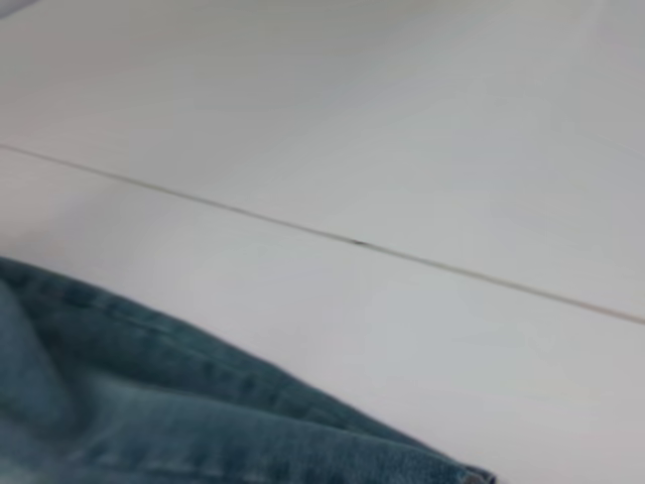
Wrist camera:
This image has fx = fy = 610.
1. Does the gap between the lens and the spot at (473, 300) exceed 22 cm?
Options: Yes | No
Yes
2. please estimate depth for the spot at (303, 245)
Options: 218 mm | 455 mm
455 mm
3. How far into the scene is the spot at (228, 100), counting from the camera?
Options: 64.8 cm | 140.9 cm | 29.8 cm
64.8 cm
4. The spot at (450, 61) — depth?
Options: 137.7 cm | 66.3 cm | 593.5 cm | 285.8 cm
66.3 cm
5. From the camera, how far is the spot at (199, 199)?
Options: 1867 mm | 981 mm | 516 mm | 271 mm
516 mm
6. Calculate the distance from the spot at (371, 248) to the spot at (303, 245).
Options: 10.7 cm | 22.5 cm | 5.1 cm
5.1 cm
